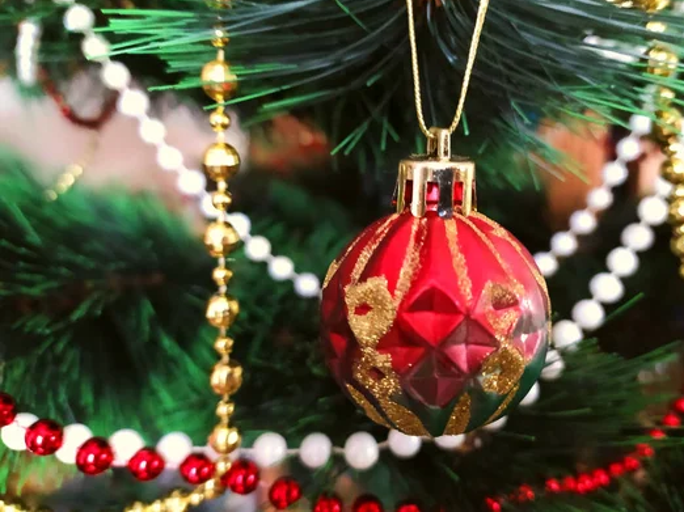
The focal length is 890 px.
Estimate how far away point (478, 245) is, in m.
0.15
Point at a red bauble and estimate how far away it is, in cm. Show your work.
Pixel: (435, 310)
Edges: (435, 161), (435, 434)
Size in the image = 434 - 161 = 273 px
Real size ≈ 4.7 cm
Depth = focal length · real size / size in the image = 890 · 4.7 / 273 = 15.3 cm
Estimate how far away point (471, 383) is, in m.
0.15
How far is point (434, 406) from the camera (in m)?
0.15
